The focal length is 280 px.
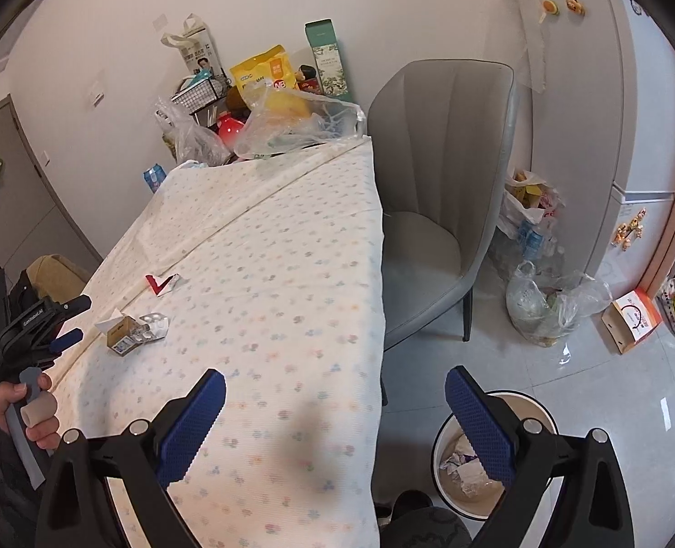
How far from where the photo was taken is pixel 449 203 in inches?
26.54

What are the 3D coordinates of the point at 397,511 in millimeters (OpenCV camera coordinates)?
(169, 649, 543)

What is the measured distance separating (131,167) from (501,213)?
1.685 metres

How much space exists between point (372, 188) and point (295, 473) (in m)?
0.364

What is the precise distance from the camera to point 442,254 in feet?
2.165

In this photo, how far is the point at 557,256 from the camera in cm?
82.1

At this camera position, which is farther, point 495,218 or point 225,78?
point 225,78

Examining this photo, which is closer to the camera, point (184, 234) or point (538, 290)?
point (184, 234)

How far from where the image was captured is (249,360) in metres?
0.225

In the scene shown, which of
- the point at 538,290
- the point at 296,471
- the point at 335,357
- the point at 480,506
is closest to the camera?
the point at 296,471

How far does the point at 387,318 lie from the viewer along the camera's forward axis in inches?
22.73

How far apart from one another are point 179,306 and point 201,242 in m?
0.132

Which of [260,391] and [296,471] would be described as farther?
[260,391]

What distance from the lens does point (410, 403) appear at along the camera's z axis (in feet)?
2.699

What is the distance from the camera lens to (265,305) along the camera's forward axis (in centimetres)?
26.7

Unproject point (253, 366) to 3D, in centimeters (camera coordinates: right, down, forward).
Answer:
(-7.1, 7.7, 22.0)

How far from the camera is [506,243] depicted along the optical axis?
97.3 centimetres

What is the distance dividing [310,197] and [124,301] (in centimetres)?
33.6

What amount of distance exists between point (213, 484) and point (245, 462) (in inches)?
1.38

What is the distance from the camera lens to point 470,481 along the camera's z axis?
45.3 centimetres

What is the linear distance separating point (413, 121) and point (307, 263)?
59.5 cm

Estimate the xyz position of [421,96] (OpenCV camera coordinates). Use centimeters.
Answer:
(22.1, -47.5, 60.8)

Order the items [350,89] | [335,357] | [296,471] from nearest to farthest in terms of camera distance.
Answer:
[296,471] < [335,357] < [350,89]
